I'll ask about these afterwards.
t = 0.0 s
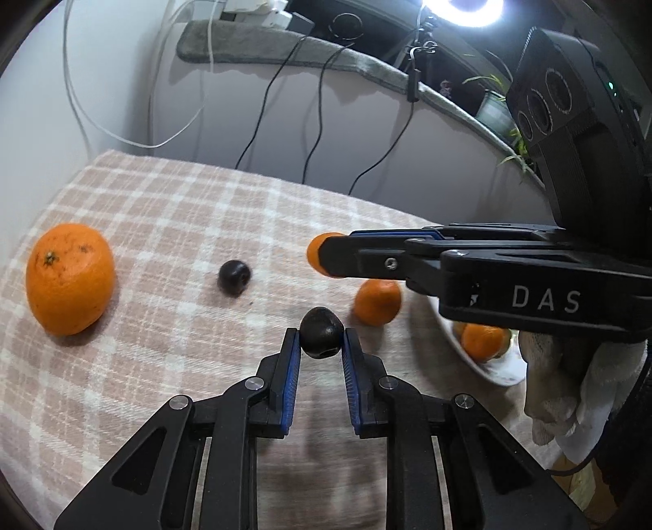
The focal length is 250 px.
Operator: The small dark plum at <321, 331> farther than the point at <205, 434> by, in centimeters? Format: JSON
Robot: {"result_cm": 5.2}
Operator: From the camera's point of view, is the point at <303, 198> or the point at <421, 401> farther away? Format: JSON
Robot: {"result": "point at <303, 198>"}
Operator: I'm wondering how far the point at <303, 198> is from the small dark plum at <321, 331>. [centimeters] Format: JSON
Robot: {"result_cm": 19.9}
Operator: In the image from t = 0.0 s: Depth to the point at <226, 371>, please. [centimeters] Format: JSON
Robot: {"result_cm": 13.3}
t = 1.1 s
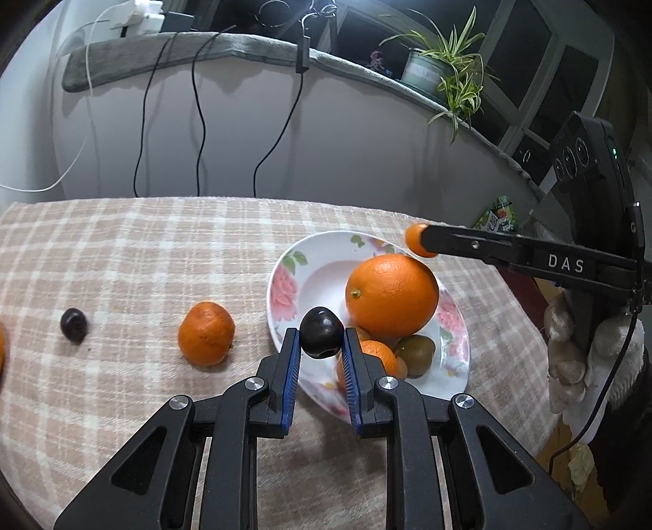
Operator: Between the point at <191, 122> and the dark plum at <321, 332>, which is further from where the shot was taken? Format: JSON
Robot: {"result": "point at <191, 122>"}
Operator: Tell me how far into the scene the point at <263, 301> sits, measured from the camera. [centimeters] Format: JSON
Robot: {"result_cm": 19.4}
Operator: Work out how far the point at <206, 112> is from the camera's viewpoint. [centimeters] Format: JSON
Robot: {"result_cm": 31.5}
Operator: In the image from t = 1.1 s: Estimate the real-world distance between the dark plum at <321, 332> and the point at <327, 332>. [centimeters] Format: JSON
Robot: {"result_cm": 0.3}
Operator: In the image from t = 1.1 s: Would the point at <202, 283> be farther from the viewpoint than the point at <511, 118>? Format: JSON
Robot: {"result": false}
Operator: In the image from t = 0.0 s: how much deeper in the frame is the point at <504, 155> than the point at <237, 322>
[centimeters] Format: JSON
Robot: {"result_cm": 28.1}
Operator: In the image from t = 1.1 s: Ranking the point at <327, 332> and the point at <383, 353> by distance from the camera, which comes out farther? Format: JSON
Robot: {"result": "point at <383, 353>"}
